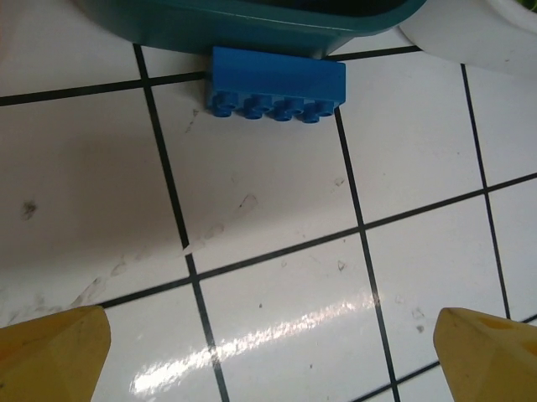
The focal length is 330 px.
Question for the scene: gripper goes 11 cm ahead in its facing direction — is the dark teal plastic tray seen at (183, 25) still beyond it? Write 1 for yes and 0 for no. 0
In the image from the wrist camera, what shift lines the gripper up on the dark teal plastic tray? The move is 3.3 cm left and 7.7 cm up.
